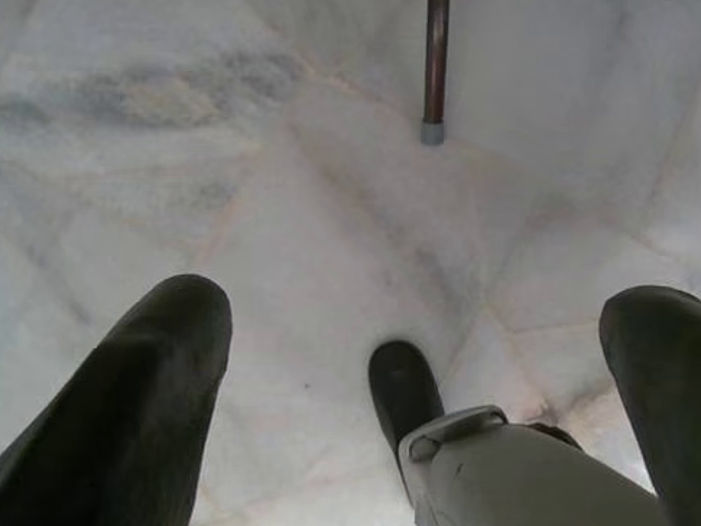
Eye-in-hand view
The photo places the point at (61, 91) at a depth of 646 millimeters.
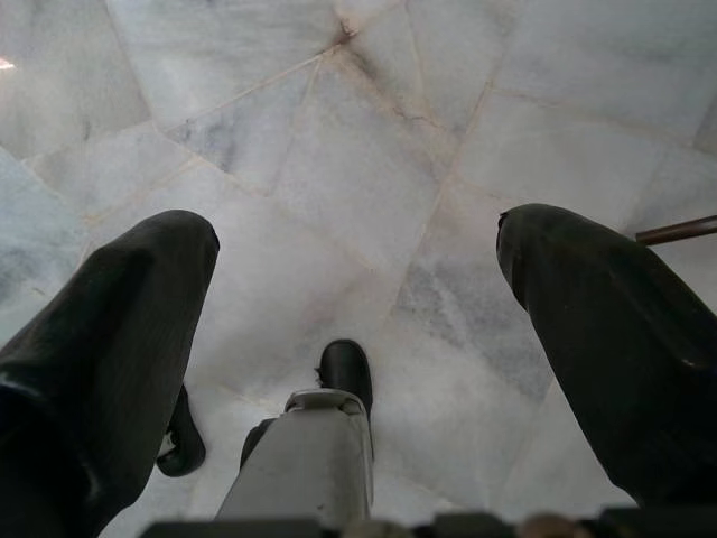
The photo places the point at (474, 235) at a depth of 623 millimeters.
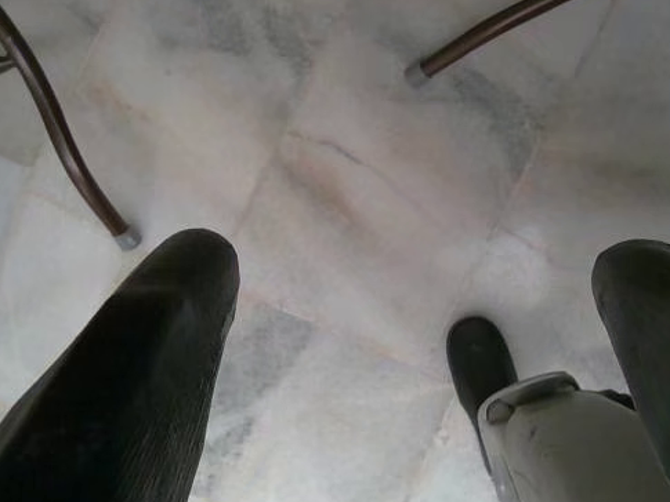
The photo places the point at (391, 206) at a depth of 634 millimeters.
